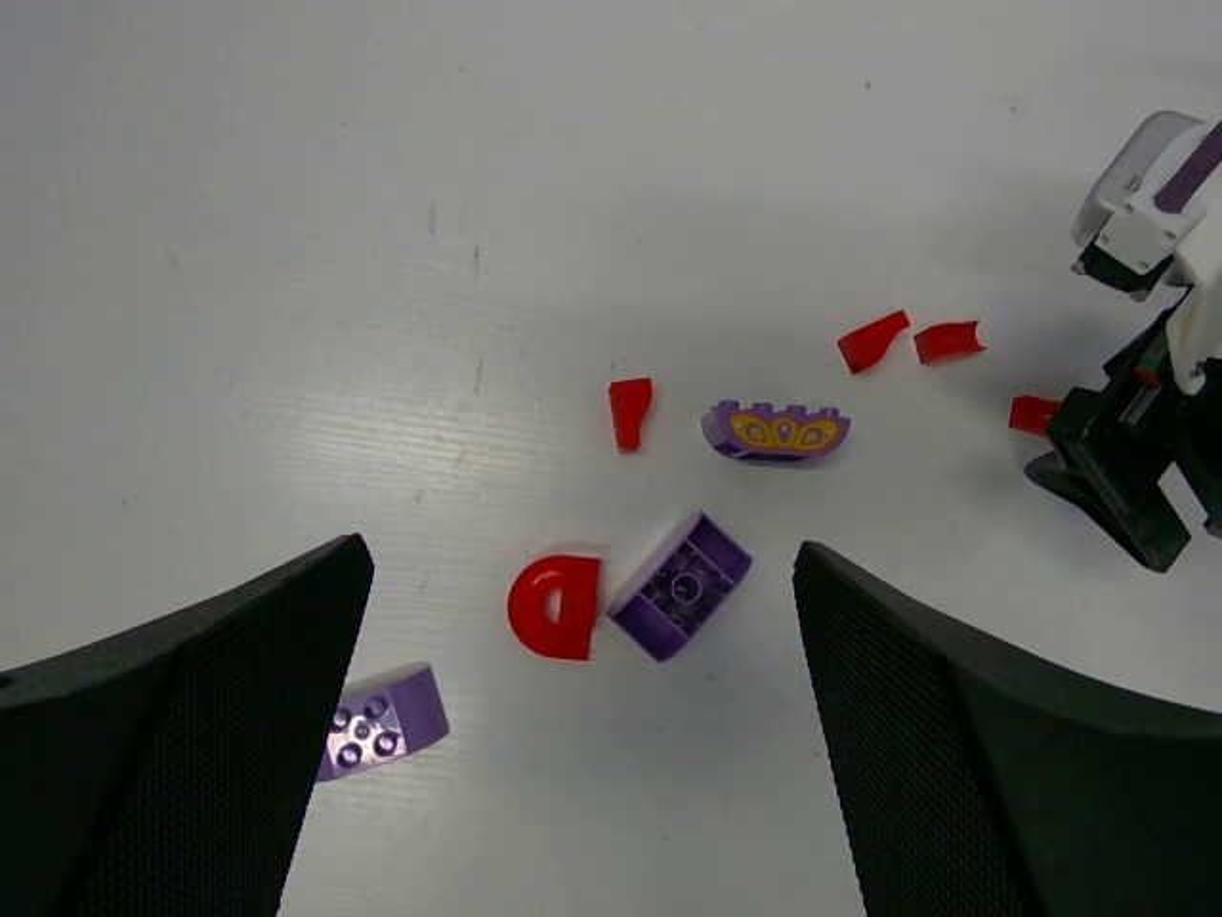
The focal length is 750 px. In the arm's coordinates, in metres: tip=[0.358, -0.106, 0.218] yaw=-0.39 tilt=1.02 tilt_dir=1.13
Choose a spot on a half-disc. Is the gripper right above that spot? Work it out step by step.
Half-disc: pixel (554, 606)
Going straight down, the gripper lands at: (558, 559)
Gap right in the image ≈ -0.001 m
Gap up in the image ≈ -0.022 m
Image right, in the arm's axes = (cos(yaw), sin(yaw)) = (cos(-0.39), sin(-0.39)) = (0.925, -0.380)
Image up, in the arm's axes = (-sin(yaw), cos(yaw)) = (0.380, 0.925)
Move = gap right × image right + gap up × image up = -0.001 × (0.925, -0.380) + (-0.022) × (0.380, 0.925) = (-0.009, -0.020) m
New position = tip + move = (0.358, -0.106) + (-0.009, -0.020) = (0.349, -0.126) m
Distance to move = √((-0.009)² + (-0.020)²) = 0.022 m
Lined up (within 0.02 m)? 0.022 ≥ 0.02, so no
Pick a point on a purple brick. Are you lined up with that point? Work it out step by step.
Purple brick: pixel (678, 587)
Going straight down, the gripper lands at: (558, 559)
Gap right in the image ≈ 0.052 m
Gap up in the image ≈ -0.012 m
Image right, in the arm's axes = (cos(yaw), sin(yaw)) = (cos(-0.39), sin(-0.39)) = (0.925, -0.380)
Image up, in the arm's axes = (-sin(yaw), cos(yaw)) = (0.380, 0.925)
Move = gap right × image right + gap up × image up = 0.052 × (0.925, -0.380) + (-0.012) × (0.380, 0.925) = (0.044, -0.031) m
New position = tip + move = (0.358, -0.106) + (0.044, -0.031) = (0.402, -0.137) m
Distance to move = √(0.044² + (-0.031)²) = 0.054 m
Lined up (within 0.02 m)? 0.054 ≥ 0.02, so no
